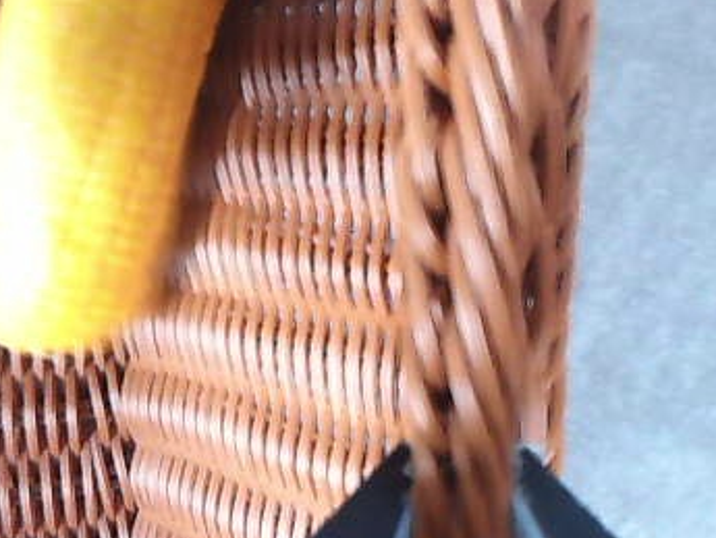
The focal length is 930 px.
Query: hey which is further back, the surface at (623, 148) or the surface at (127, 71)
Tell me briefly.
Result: My answer is the surface at (623, 148).
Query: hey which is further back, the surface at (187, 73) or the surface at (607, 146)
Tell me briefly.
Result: My answer is the surface at (607, 146).
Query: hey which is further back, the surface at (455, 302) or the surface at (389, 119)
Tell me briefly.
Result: My answer is the surface at (389, 119).
